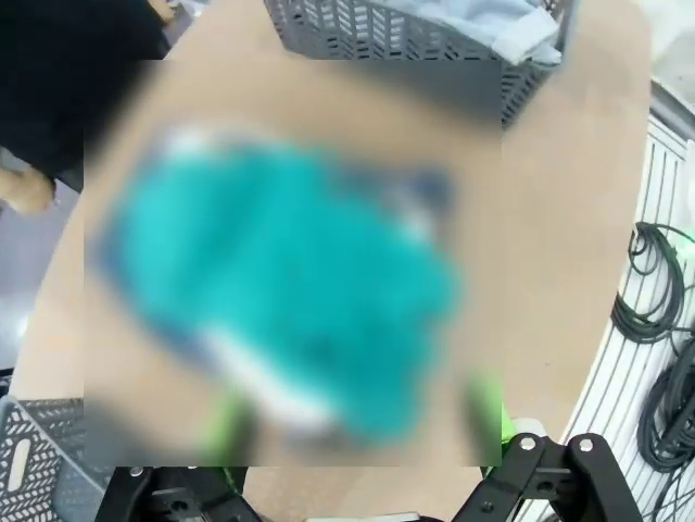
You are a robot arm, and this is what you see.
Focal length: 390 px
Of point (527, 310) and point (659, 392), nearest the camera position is point (527, 310).
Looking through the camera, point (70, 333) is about 37cm away.
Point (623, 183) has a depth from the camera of 36cm.
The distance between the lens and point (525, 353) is 34cm.
